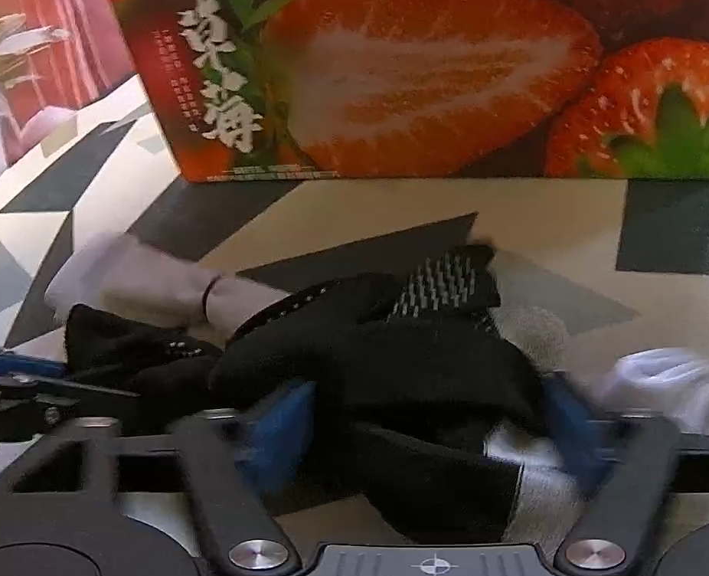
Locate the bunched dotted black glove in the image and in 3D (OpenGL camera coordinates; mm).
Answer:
[423, 361], at (16, -17, -134)

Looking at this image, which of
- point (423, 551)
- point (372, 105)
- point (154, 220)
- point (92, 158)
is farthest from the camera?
point (92, 158)

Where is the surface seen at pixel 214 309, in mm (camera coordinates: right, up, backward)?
(-57, -9, -226)

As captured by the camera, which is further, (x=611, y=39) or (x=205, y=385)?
(x=611, y=39)

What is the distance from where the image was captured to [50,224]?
0.366m

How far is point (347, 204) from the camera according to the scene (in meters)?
0.283

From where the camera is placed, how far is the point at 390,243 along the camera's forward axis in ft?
0.831

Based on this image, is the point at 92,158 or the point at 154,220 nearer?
the point at 154,220

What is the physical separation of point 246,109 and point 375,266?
11.5cm

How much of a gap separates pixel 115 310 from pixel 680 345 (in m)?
0.230

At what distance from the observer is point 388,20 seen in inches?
8.86

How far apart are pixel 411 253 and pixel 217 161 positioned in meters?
0.142

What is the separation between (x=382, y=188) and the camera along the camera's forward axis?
0.284m

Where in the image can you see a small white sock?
[661, 375]

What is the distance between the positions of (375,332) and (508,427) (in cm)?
4.0

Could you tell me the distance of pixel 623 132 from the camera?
22.4 centimetres

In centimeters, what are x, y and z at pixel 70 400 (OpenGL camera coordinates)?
(-9.4, -3.7, -16.8)

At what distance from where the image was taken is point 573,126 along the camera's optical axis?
230 mm

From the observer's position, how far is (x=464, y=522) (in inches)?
4.77
